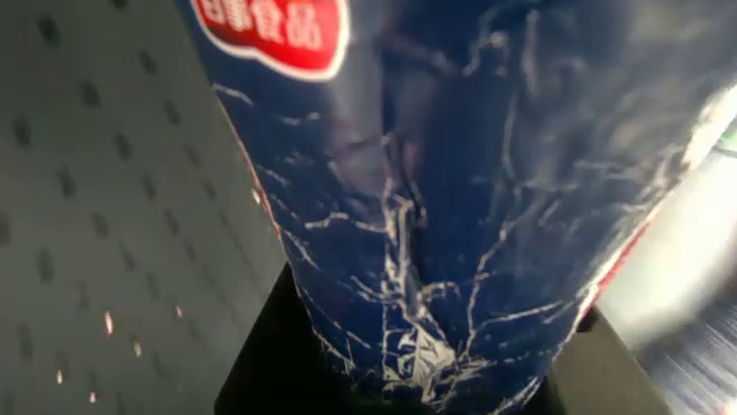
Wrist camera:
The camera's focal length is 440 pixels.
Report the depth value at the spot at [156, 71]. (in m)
Approximately 0.172 meters.

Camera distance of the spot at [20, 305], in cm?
Close to 16.3 centimeters.

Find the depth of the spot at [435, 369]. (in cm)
Roughly 6.4 centimeters from the viewpoint.

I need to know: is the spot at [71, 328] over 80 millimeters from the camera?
yes

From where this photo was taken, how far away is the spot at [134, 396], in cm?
23.3 centimeters.

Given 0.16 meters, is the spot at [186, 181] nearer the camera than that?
no

